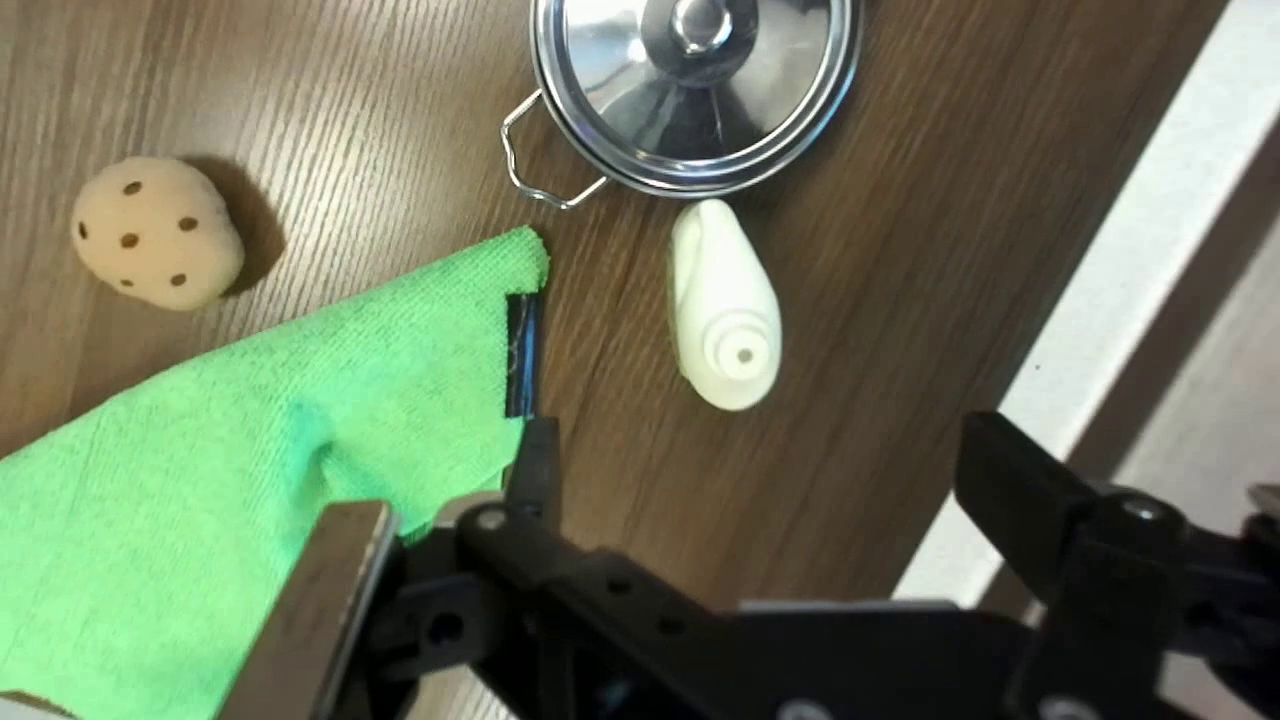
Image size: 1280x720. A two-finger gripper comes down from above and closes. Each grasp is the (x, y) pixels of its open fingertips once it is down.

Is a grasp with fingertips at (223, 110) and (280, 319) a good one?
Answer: No

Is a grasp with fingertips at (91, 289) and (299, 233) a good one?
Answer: Yes

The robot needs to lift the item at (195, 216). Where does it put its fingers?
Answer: [[144, 125], [217, 331]]

